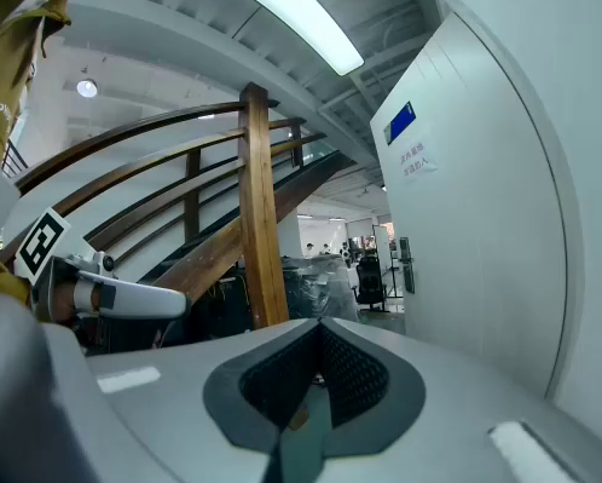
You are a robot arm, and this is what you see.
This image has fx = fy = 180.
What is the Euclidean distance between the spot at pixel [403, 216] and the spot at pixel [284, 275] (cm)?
About 101 cm.

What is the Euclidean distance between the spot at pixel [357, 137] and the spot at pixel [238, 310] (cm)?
About 231 cm.

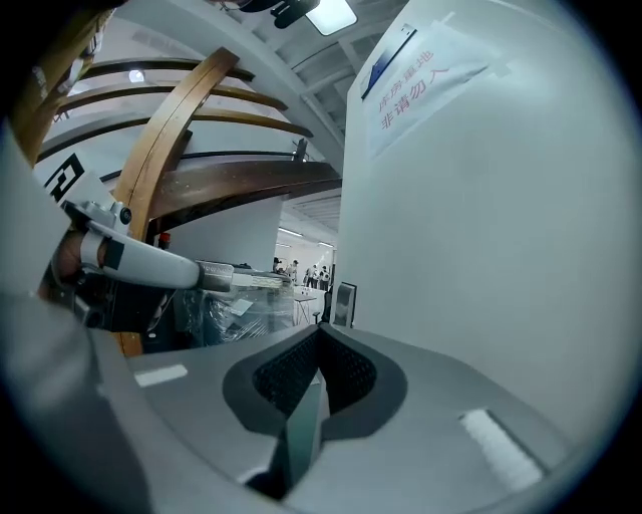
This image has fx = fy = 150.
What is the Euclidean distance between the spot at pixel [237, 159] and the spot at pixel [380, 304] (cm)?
About 271 cm.

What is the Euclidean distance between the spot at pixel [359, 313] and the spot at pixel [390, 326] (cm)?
About 10 cm.

